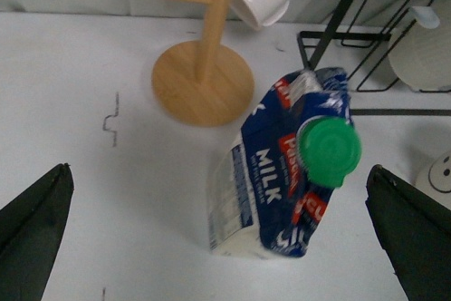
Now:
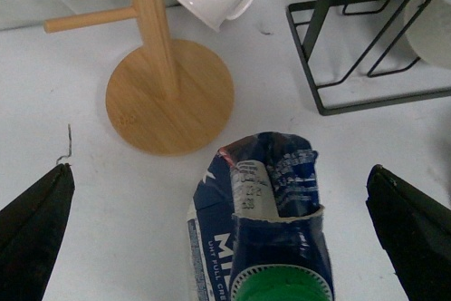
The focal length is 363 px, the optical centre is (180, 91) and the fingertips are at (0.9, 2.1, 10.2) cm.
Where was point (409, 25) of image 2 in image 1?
[393, 48]
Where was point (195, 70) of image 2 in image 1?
[225, 66]
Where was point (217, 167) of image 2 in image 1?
[269, 99]
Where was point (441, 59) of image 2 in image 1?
[413, 78]
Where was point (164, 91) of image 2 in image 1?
[203, 74]
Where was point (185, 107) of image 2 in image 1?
[215, 91]
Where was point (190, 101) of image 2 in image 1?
[220, 88]
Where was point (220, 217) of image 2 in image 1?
[264, 139]
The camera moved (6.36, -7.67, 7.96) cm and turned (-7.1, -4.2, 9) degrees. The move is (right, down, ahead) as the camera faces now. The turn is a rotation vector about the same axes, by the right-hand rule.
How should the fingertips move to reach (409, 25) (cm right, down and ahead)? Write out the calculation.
Match in image 1: (393, 48)
Lens distortion: small
Corrected for the turn = (393, 48) rotated by (7.1, 4.2, -9) degrees = (423, -40)
Shift in y = -40 − 25 = -65 px
Pixels from centre = -40 − 91 = -131 px
Depth = (focal length × move down − pixels from centre × move ahead) ÷ shift = (363 × (-7.67) − (-131) × 7.96) ÷ (-65) = (-2784.21 − (-1042.76)) ÷ (-65) = -1741.45 ÷ (-65) = 26.8 cm
Right of the camera ≈ 17.2 cm
Down from the camera ≈ -4.9 cm
Offset = (right, down, depth) − fingertips = (17.2, -4.9, 26.8) − (0.9, 2.1, 10.2) = (16.3, -7.0, 16.6) cm
If I closed now, would that point be between the fingertips? no
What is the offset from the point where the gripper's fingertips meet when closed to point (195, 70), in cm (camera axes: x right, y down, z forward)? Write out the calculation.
Match in image 1: (225, 66)
Lens distortion: small
Corrected for the turn = (225, 66) rotated by (7.1, 4.2, -9) degrees = (245, 11)
Shift in y = 11 − 70 = -59 px
Pixels from centre = 11 − 91 = -80 px
Depth = (focal length × move down − pixels from centre × move ahead) ÷ shift = (363 × (-7.67) − (-80) × 7.96) ÷ (-59) = (-2784.21 − (-636.8)) ÷ (-59) = -2147.41 ÷ (-59) = 36.4 cm
Right of the camera = (x − centre x) × depth ÷ focal length = (195 − 180) × 36.4 ÷ 363 = 1.5 cm
Down from the camera = (y − centre y) × depth ÷ focal length = (70 − 91) × 36.4 ÷ 363 = -2.1 cm
Offset = (right, down, depth) − fingertips = (1.5, -2.1, 36.4) − (0.9, 2.1, 10.2) = (0.6, -4.2, 26.2) cm
If I closed now, would that point be between the fingertips? no
